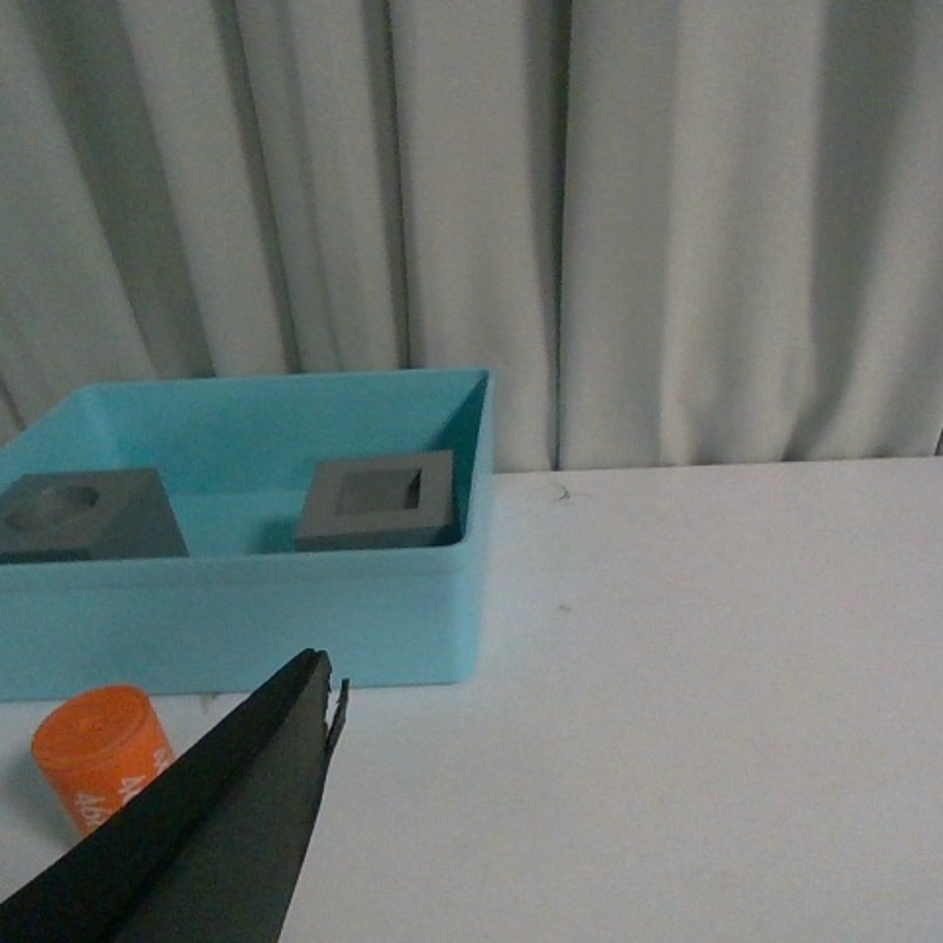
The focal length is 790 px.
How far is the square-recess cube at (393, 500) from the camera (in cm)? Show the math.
True size ≈ 8.8 cm
Edge pixels: (305, 505), (452, 497)
Apparent size = √((452 − 305)² + (505 − 497)²) = 147 px
Depth = focal length × true size ÷ apparent size = 790 × 8.8 ÷ 147 = 47.3 cm
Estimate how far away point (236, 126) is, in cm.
51.1
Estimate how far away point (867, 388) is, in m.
0.63
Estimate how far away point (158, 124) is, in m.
0.49
